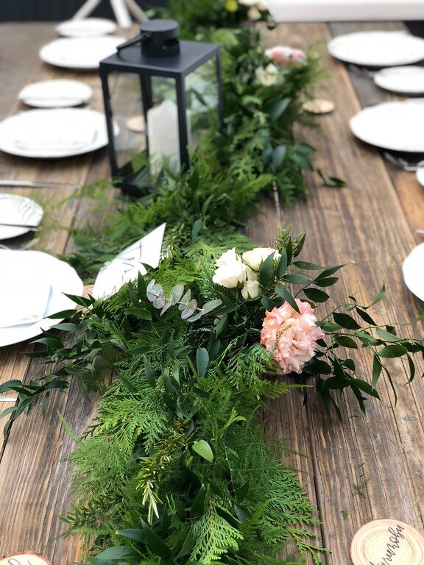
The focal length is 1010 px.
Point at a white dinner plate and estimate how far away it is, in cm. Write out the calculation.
Location: (79, 51)
Edges: (40, 56), (126, 40)
Apparent size = sqrt((126 - 40)^2 + (56 - 40)^2) = 87 px
Actual size ≈ 22.1 cm
Distance from the camera = focal length * actual size / apparent size = 1010 * 22.1 / 87 = 256.6 cm
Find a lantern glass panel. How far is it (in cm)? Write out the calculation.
Location: (127, 118)
Edges: (124, 73), (134, 169)
Apparent size = sqrt((134 - 124)^2 + (169 - 73)^2) = 97 px
Actual size ≈ 17.9 cm
Distance from the camera = focal length * actual size / apparent size = 1010 * 17.9 / 97 = 186.4 cm
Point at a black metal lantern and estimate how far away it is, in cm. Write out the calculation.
Location: (159, 102)
Edges: (132, 193), (177, 23)
Apparent size = sqrt((177 - 132)^2 + (193 - 23)^2) = 176 px
Actual size ≈ 32.0 cm
Distance from the camera = focal length * actual size / apparent size = 1010 * 32.0 / 176 = 183.6 cm
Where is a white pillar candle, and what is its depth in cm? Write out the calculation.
Location: (163, 135)
Edges: (158, 171), (163, 100)
Apparent size = sqrt((163 - 158)^2 + (171 - 100)^2) = 71 px
Actual size ≈ 12.9 cm
Distance from the camera = focal length * actual size / apparent size = 1010 * 12.9 / 71 = 183.5 cm
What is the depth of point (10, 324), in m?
1.503
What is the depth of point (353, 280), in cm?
164.3
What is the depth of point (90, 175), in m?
1.965
